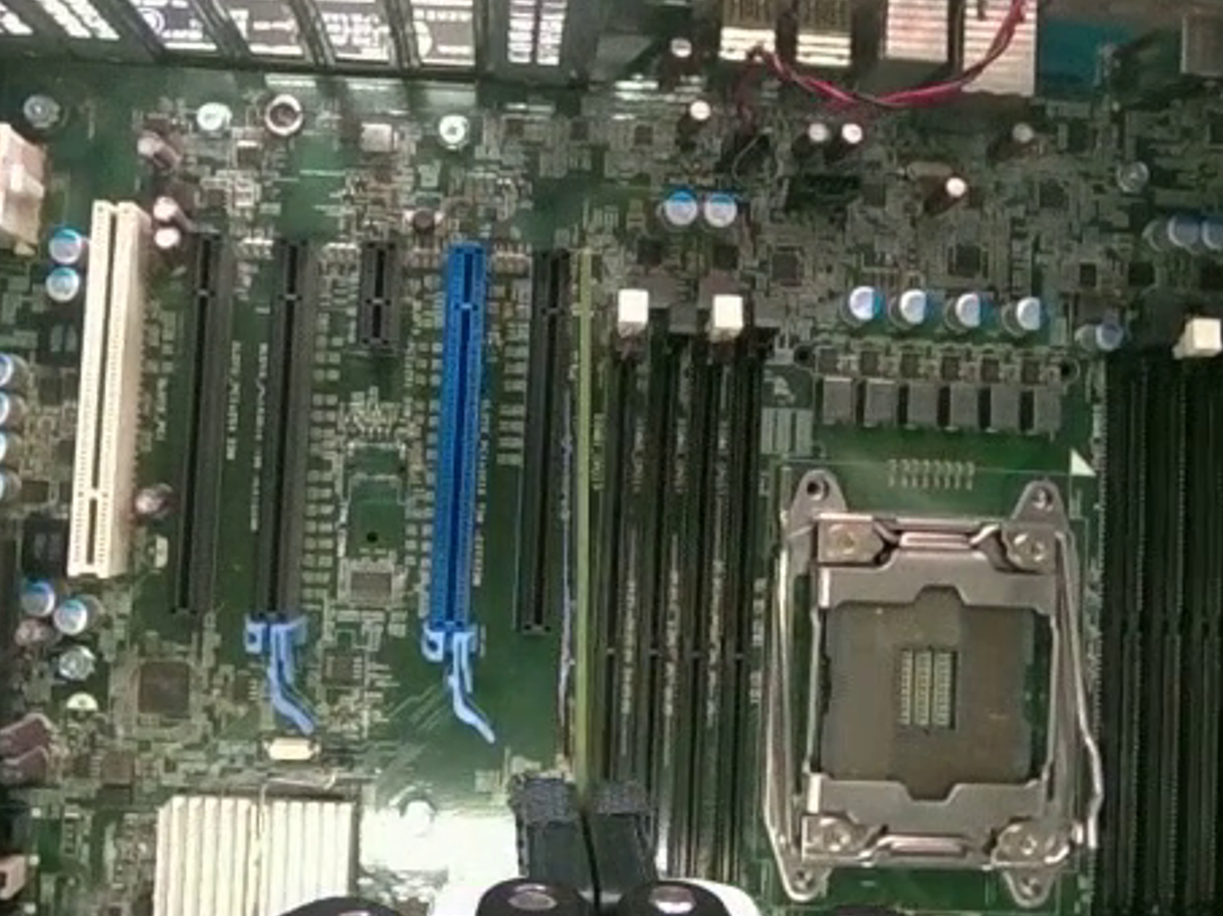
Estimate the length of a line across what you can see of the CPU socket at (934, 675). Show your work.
Real span ≈ 8.3 cm
Endpoints: (928, 865), (940, 516)
Span in pixels = √((940 − 928)² + (865 − 516)²) = 349 px
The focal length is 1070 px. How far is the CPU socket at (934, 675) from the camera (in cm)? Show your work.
Depth = focal length × real span ÷ span in pixels = 1070 × 8.3 ÷ 349 = 25.4 cm
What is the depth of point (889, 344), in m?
0.262
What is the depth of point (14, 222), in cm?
24.3
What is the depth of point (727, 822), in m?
0.253
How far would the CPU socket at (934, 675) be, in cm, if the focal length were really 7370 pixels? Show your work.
Depth = focal length × real span ÷ span in pixels = 7370 × 8.3 ÷ 349 = 175.3 cm
